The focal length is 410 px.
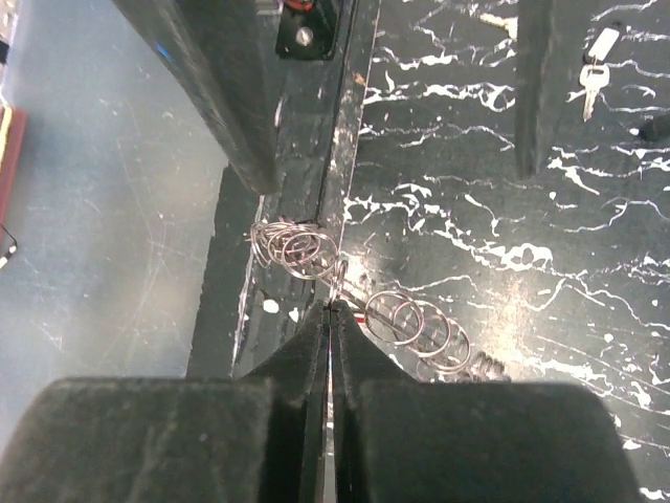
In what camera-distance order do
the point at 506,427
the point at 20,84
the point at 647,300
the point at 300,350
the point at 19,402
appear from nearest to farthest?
the point at 506,427, the point at 300,350, the point at 647,300, the point at 19,402, the point at 20,84

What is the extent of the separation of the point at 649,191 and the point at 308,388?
41.6cm

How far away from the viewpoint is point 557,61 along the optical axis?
8.4 cm

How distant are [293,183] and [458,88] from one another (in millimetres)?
197

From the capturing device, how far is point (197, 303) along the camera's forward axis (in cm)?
46.6

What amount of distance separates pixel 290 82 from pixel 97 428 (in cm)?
48.4

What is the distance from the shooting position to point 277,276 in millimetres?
447

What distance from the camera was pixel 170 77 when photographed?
50.8 centimetres

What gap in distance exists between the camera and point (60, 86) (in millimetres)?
555

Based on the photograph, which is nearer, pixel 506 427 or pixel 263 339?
pixel 506 427

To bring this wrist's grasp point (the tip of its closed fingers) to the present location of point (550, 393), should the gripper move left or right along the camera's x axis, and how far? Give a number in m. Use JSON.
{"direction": "right", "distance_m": 0.019}

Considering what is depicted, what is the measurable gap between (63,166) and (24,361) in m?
0.26

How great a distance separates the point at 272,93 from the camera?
469mm

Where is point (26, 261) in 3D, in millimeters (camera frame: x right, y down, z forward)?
(-408, 8, 536)

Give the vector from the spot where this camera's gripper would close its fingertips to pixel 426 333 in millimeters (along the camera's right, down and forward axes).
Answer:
(90, 56, 251)

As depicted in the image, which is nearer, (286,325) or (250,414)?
(250,414)

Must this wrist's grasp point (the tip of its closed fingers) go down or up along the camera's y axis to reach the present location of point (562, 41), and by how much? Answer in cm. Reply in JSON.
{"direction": "up", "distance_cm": 6.3}

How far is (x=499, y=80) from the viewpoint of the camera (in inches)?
16.00

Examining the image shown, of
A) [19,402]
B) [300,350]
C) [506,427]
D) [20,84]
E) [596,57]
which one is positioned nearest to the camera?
[506,427]

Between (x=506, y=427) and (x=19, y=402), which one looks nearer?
(x=506, y=427)

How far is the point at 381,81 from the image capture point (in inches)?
17.21

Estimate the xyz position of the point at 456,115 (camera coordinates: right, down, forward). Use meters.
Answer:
(0.123, -0.141, 0.414)

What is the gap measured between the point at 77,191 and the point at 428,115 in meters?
0.45

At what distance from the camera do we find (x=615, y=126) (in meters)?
0.38

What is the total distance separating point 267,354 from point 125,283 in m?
0.20

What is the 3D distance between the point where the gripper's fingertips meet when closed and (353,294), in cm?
26.7

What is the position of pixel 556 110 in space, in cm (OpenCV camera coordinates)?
(5.0, -3.3, 9.2)
